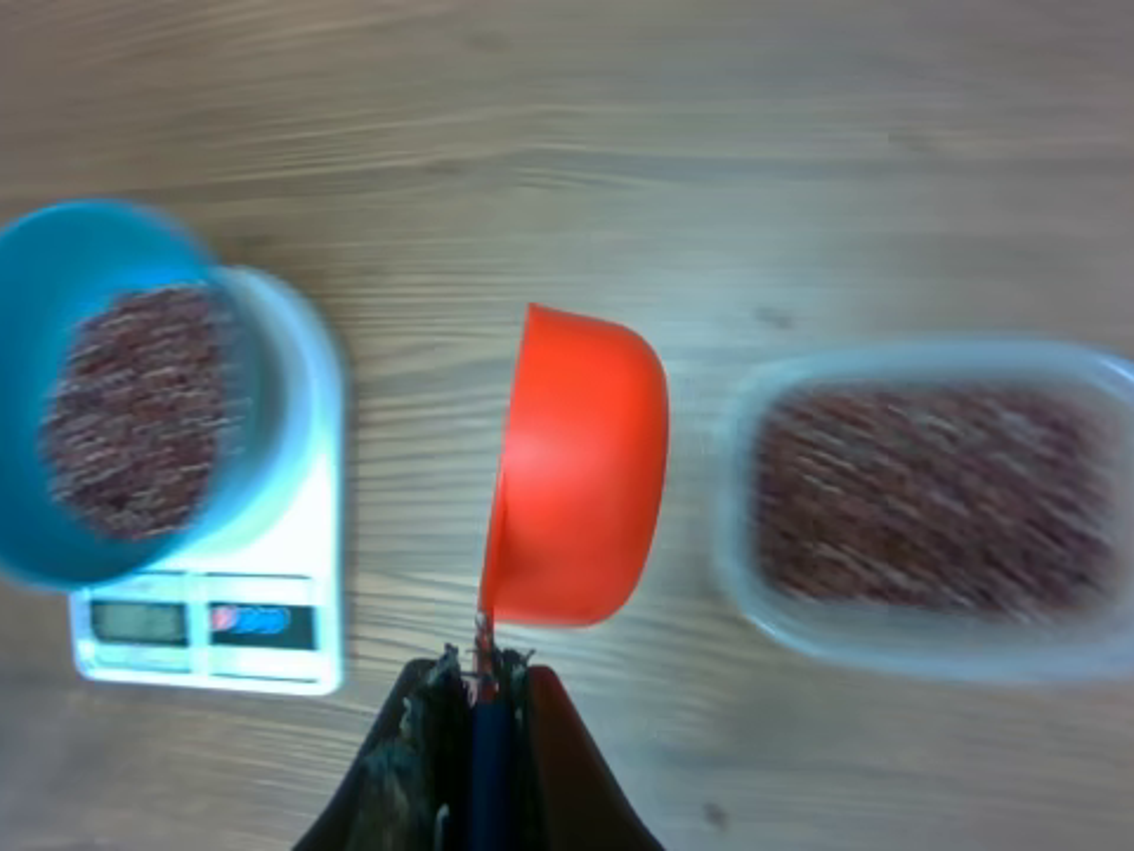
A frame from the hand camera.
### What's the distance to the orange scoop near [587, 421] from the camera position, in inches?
4.9 inches

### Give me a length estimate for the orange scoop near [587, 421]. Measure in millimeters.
53 millimeters

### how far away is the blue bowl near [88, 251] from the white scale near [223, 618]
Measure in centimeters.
19.4 centimeters

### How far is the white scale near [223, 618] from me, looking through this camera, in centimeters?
39.7 centimeters

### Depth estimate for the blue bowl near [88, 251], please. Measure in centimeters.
36.6 centimeters

